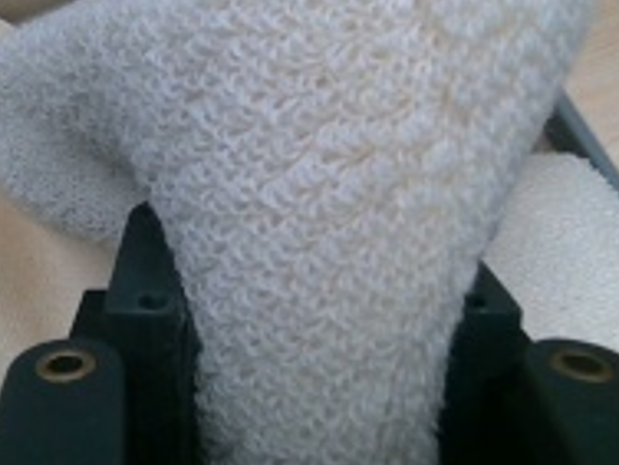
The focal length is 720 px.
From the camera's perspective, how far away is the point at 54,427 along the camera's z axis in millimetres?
63

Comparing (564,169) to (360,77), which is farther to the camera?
(564,169)

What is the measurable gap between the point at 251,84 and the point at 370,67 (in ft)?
0.043

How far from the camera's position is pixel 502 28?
8.2 centimetres

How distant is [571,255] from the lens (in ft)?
0.490

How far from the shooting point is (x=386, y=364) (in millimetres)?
79

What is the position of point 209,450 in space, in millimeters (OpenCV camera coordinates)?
(-12, 25, 82)

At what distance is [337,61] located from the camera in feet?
0.258

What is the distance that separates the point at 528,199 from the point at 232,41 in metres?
0.100

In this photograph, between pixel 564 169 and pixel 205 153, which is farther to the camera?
pixel 564 169

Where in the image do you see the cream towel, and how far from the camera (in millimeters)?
(330, 126), 79 millimeters

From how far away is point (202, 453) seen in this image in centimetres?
8.2

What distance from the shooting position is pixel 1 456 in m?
0.059

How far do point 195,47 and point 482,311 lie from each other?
4.4 centimetres

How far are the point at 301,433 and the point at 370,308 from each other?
16 millimetres

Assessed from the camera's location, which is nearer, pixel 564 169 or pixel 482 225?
pixel 482 225

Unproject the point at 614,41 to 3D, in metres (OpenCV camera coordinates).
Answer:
(0.125, -0.080, 0.317)

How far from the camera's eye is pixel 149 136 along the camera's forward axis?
0.086m
